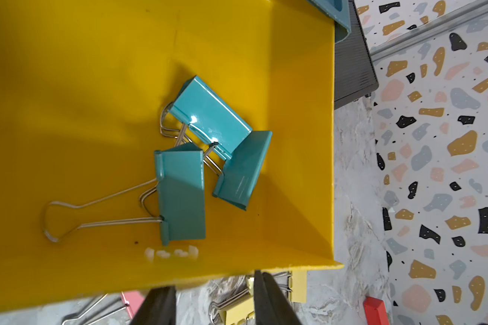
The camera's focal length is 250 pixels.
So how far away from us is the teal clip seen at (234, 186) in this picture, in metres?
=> about 0.159 m
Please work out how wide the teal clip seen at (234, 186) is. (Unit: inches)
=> about 0.8 in
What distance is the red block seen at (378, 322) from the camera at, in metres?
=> about 0.488 m
